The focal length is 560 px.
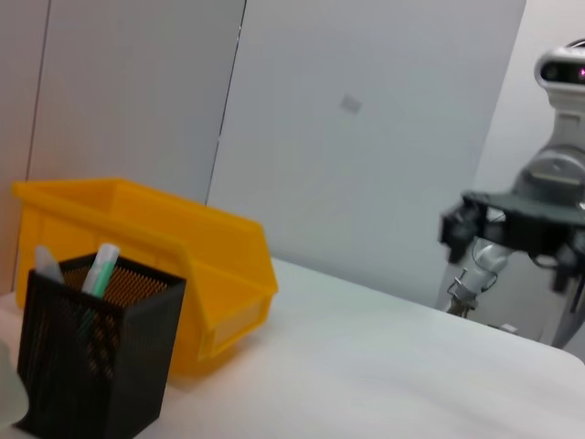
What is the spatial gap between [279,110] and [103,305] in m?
0.606

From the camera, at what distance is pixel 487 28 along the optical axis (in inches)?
31.22

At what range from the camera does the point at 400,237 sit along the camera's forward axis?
2.849ft

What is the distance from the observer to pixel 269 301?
0.554 meters

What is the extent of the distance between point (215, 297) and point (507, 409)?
31.2cm

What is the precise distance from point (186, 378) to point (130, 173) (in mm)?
312

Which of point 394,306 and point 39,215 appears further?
point 394,306

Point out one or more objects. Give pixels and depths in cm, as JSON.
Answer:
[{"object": "pen holder", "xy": [92, 351], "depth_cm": 33.7}]

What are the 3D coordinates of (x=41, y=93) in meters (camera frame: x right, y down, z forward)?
(-0.228, -0.119, 0.524)

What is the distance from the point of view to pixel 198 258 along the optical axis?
1.906ft

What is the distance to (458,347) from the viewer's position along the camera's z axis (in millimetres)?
691

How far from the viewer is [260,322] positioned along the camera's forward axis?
1.795ft

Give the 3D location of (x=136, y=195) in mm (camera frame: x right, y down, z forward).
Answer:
(-161, -29, 603)

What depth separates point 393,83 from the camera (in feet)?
2.737

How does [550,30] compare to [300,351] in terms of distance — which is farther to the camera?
[550,30]

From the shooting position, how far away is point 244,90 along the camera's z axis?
0.890m

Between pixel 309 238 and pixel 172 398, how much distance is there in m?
0.492

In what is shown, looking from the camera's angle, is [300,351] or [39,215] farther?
[300,351]
